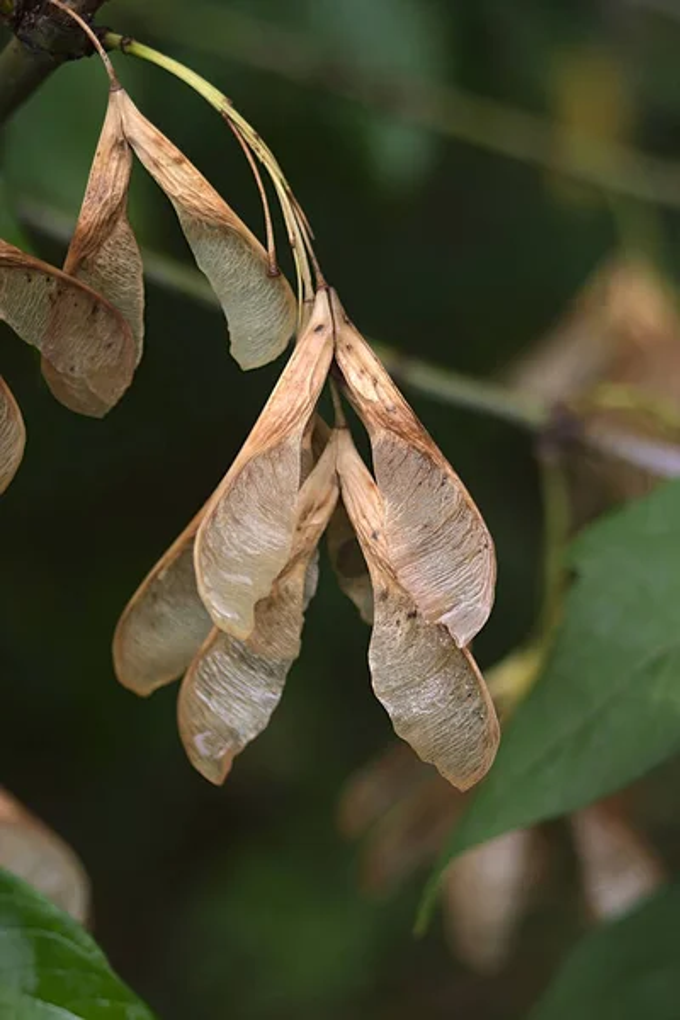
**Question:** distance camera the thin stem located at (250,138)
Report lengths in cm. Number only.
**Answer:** 17.9

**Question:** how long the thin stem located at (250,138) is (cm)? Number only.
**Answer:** 2.9

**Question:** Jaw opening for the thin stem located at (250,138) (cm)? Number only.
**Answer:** 0.1

